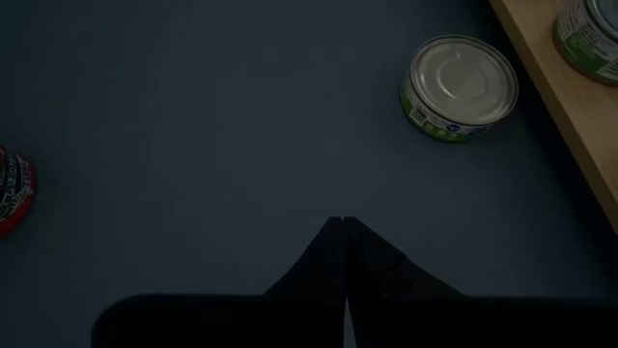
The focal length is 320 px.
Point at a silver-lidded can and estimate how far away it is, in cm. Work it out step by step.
Position in the image: (460, 87)
Opposite edges: (411, 66), (507, 114)
Apparent size = √((507 - 411)² + (114 - 66)²) = 107 px
Real size ≈ 8.2 cm
Distance from the camera = focal length × real size / apparent size = 320 × 8.2 / 107 = 24.5 cm
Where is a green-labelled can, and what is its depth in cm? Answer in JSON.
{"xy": [586, 23], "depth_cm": 22.1}
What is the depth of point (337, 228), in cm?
9.2
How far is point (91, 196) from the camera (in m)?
0.237
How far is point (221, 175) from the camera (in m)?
0.246
